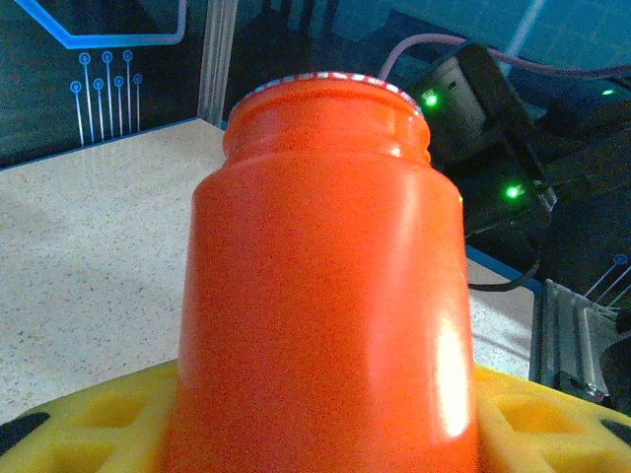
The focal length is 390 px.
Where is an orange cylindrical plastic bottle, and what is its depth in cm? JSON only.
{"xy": [325, 344], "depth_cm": 5.2}
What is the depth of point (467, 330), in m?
0.064
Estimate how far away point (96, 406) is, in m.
0.064
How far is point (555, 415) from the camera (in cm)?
6.3
